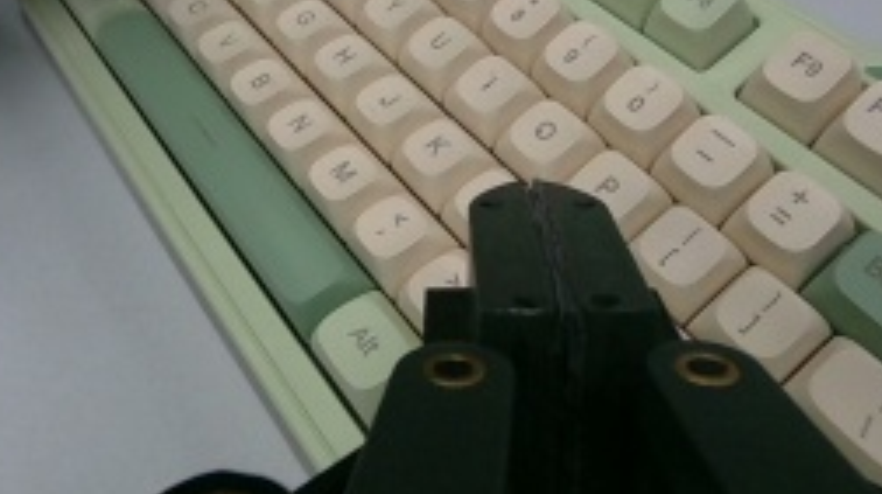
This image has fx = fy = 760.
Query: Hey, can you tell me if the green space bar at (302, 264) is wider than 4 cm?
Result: No.
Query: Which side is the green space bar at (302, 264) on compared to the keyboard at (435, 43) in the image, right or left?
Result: left
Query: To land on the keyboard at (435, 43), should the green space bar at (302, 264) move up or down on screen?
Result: up
